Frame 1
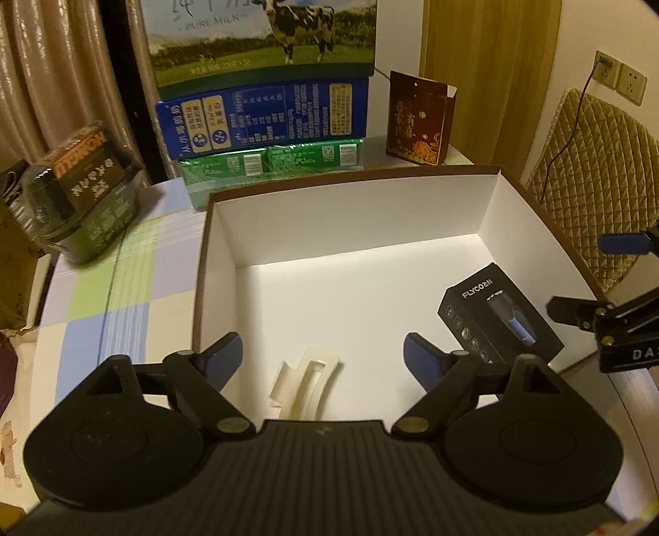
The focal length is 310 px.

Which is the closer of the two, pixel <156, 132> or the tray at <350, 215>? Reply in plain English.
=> The nearer one is the tray at <350, 215>.
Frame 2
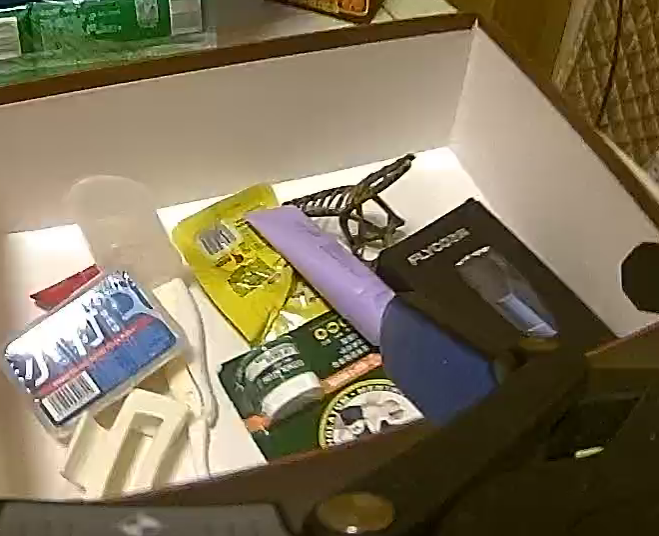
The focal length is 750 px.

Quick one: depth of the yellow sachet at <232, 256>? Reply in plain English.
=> Roughly 0.431 m.
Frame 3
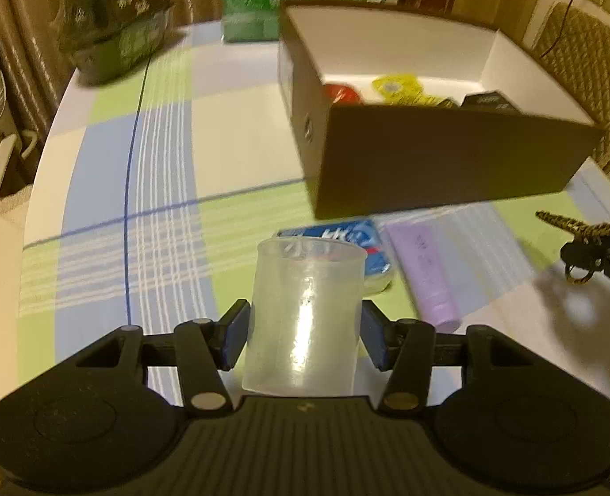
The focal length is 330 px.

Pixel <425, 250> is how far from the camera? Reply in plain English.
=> 0.260 m or so.
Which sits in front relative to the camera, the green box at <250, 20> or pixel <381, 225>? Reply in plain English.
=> Should be pixel <381, 225>.
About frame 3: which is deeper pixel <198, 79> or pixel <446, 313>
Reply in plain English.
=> The farther one is pixel <198, 79>.
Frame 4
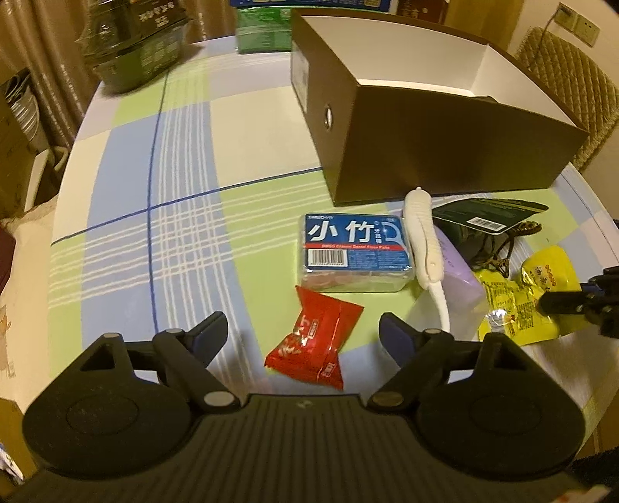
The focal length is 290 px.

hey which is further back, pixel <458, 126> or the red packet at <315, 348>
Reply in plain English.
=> Pixel <458, 126> lies farther out.
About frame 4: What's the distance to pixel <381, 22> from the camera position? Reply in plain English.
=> Close to 0.302 m.
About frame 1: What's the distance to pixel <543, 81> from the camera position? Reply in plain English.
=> Estimated at 0.605 m.
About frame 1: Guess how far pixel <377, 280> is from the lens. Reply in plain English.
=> Roughly 0.358 m.
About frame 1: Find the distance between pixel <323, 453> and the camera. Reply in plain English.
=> The camera is 0.052 m from pixel <323, 453>.
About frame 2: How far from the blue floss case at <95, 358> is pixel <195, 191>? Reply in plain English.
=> The distance is about 0.155 m.
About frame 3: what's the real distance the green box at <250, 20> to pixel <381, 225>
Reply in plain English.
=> The distance is about 0.393 m.
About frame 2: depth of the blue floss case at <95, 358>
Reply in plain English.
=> It's about 0.357 m away.
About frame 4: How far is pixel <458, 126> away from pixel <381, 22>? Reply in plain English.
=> Around 0.244 m, point to point.
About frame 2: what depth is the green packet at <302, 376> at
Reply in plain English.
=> About 0.380 m from the camera.
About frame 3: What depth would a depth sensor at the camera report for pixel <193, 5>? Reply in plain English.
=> I'd say 1.027 m.
